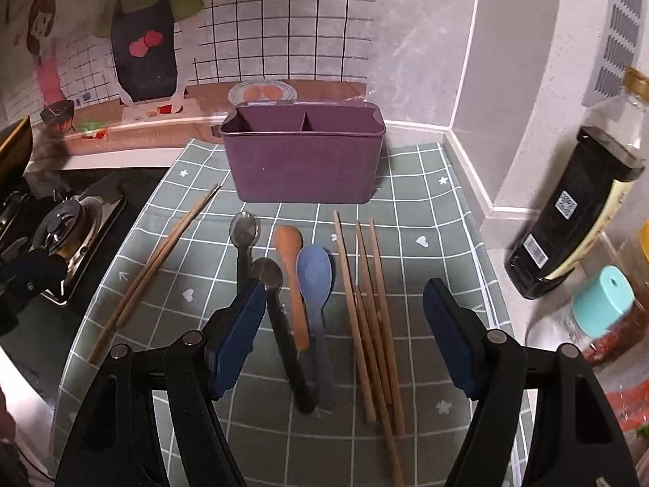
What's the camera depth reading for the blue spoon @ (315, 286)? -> 257 mm.
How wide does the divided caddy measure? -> 181 mm.
